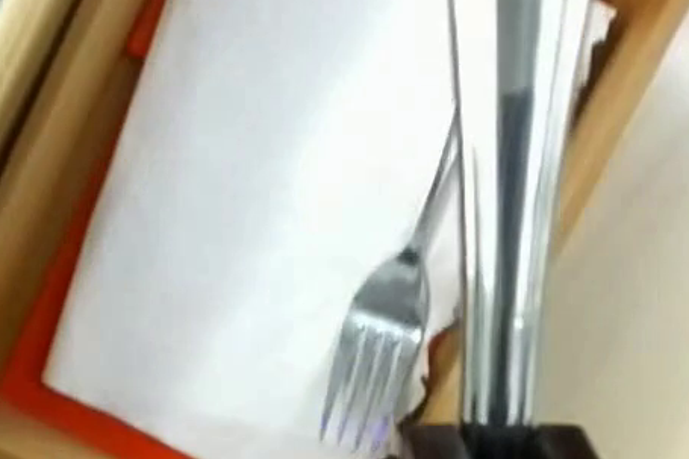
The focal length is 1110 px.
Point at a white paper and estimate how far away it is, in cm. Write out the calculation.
Position in the image: (233, 224)
Edge pixels: (124, 124), (424, 197)
Size in pixels = sqrt((424 - 124)^2 + (197 - 124)^2) = 309 px
True size: about 10.0 cm
Depth = focal length * true size / size in pixels = 1110 * 10.0 / 309 = 35.9 cm
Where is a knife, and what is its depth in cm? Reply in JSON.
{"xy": [529, 149], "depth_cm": 16.7}
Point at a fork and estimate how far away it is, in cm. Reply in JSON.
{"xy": [385, 314], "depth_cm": 37.0}
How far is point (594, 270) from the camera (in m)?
0.386
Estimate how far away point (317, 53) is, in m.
0.356
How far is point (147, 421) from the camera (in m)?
0.379
